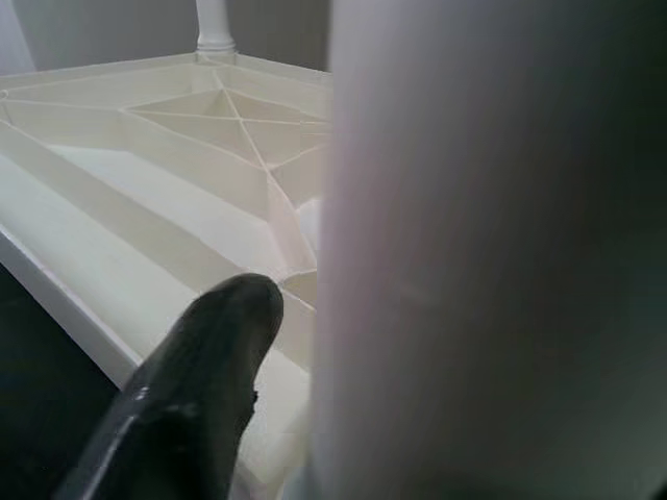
How far from the camera would you say the spot at pixel (461,163) is? No need to be exact. Reply in plain English.
=> Measured from the camera, the spot at pixel (461,163) is 3 inches away.
Report the depth value at the spot at pixel (465,121). No need to be exact. Reply in plain English.
=> From the lens, the spot at pixel (465,121) is about 3 inches away.
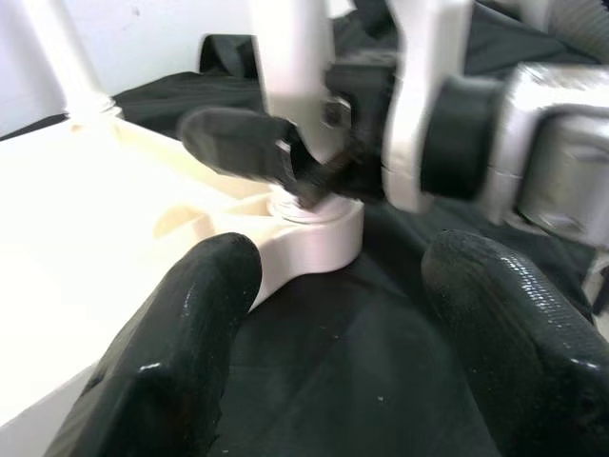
How far from the camera would you say the spot at pixel (439,280) is? No need to be exact. Reply in plain English.
=> Measured from the camera, the spot at pixel (439,280) is 4 inches away.
Report the depth value at the spot at pixel (130,45). No need to be exact. Reply in plain English.
=> From the lens, the spot at pixel (130,45) is about 22 inches away.
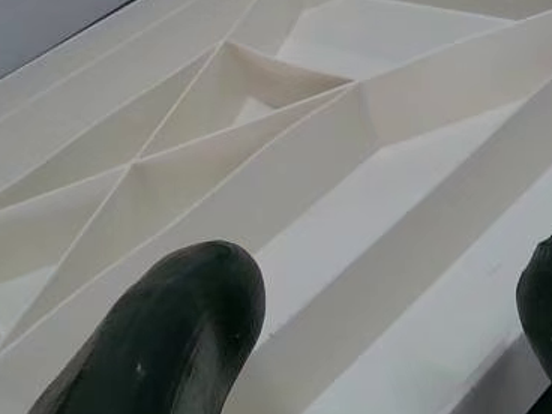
How far from the camera would you say the spot at pixel (108,50) is? No need to be exact. Reply in plain English.
=> Measured from the camera, the spot at pixel (108,50) is 13 inches away.
Report the depth value at the spot at pixel (267,144). No need to be exact. Reply in plain English.
=> From the lens, the spot at pixel (267,144) is about 8 inches away.
